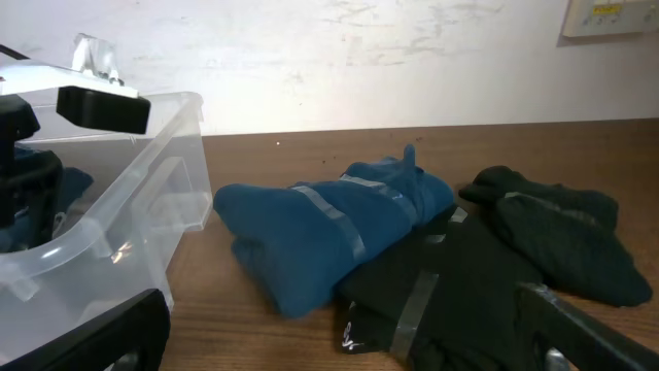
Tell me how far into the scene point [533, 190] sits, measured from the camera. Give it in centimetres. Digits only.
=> 33.6
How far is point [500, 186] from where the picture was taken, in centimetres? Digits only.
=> 34.7
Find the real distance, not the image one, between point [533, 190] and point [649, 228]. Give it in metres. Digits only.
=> 0.131
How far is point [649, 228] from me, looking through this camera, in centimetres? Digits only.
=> 34.3
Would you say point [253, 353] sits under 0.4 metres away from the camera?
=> yes
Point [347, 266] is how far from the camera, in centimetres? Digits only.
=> 26.0
